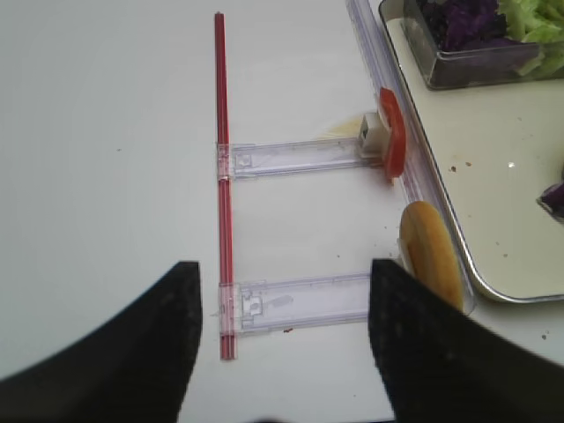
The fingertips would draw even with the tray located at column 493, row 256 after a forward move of 18 centimeters.
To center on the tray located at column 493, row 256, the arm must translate right.
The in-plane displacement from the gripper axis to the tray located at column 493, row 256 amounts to 16 centimeters to the right and 9 centimeters down.
